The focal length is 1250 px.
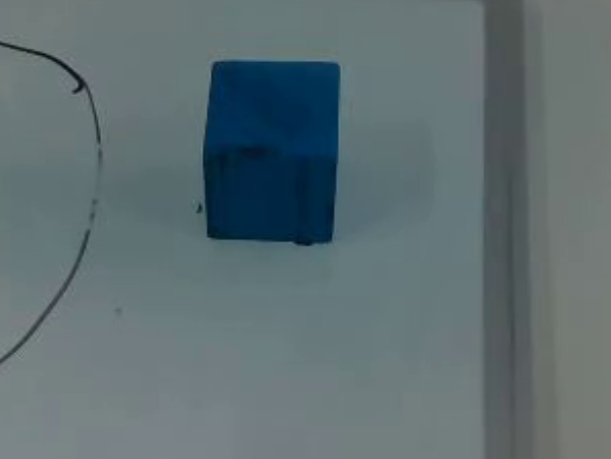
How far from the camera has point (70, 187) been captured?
0.49 m

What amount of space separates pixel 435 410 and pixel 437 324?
0.04 meters

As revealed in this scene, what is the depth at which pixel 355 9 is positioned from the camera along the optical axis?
563 millimetres

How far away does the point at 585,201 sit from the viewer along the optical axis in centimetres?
49.1

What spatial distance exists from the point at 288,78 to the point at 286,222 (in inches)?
2.09

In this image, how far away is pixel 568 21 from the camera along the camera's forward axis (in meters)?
0.56

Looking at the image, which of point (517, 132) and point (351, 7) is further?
point (351, 7)

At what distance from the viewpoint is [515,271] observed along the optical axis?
0.47 metres

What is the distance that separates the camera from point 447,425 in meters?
0.42

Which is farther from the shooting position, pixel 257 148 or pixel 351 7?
pixel 351 7

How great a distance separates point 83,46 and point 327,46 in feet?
0.35

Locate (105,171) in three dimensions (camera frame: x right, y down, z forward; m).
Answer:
(-0.081, -0.024, 0.500)

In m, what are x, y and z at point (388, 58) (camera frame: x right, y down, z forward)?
(0.035, -0.074, 0.541)

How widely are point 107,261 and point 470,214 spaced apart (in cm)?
13.9

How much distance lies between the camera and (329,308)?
454 millimetres

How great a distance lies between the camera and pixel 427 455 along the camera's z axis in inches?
16.31
